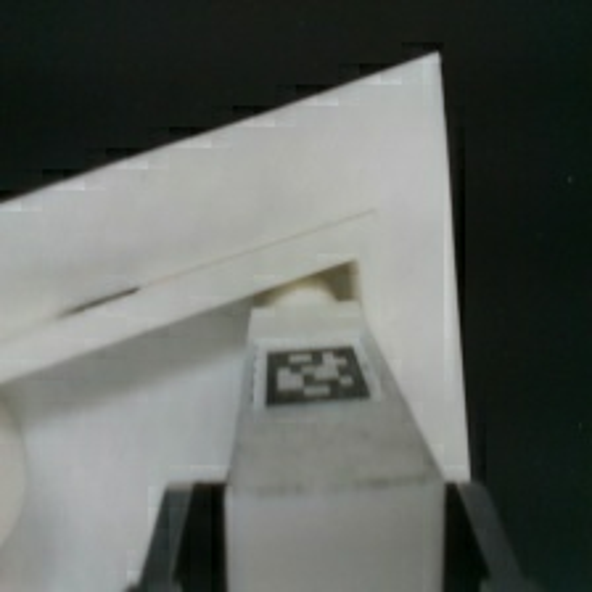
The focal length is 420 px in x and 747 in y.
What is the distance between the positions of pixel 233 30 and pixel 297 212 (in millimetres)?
47

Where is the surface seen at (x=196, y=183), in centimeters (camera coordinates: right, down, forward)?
(-3.0, -1.7, 11.9)

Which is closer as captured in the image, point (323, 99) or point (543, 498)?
point (323, 99)

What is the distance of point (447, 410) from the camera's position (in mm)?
126

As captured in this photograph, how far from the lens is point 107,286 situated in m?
0.124

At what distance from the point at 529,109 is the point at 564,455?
7.3cm

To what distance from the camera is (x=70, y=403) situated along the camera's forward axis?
155 mm

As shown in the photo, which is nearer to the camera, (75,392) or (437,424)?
(437,424)

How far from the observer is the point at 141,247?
122mm

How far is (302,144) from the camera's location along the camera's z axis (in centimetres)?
11.8

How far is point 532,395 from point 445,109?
0.067 m

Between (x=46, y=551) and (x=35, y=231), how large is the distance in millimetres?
81

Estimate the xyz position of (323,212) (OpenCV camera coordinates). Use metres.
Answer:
(0.007, -0.013, 0.120)

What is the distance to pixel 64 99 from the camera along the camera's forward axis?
14.5 centimetres

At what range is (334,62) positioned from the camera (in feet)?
0.464

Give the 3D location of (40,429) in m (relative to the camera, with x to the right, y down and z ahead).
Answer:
(-0.097, 0.029, 0.156)

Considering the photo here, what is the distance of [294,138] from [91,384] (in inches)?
3.73

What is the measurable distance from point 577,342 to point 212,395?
0.133 m

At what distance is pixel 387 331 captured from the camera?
124 millimetres

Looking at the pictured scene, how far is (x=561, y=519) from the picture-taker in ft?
0.521

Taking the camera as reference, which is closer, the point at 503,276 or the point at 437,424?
the point at 437,424
